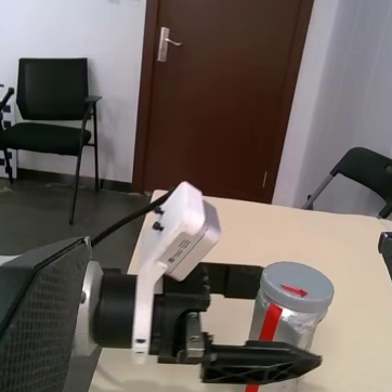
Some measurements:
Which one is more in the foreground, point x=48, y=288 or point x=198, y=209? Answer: point x=48, y=288
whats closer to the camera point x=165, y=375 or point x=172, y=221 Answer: point x=172, y=221
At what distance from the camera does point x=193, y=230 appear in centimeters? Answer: 24
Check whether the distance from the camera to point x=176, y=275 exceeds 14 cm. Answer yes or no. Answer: yes
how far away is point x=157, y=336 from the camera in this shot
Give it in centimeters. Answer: 26
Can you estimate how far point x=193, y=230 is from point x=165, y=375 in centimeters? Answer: 16
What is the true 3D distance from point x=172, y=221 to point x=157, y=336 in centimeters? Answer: 7
